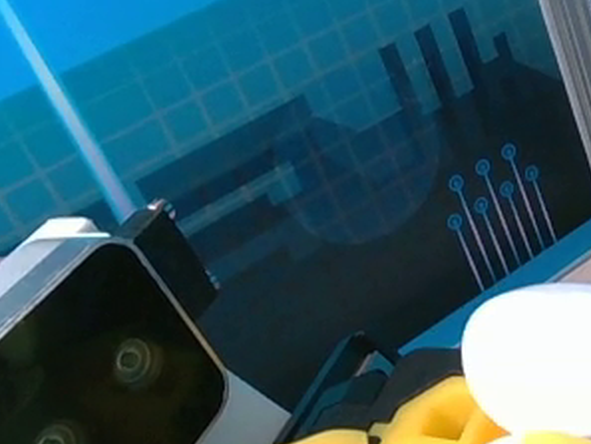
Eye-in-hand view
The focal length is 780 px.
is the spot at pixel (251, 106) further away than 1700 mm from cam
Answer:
No.
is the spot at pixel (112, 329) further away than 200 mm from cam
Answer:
No.
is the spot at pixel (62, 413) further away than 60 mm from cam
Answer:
Yes.
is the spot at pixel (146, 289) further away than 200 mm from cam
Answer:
No.
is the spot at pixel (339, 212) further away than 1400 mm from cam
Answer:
No.
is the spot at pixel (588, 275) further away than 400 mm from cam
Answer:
Yes.
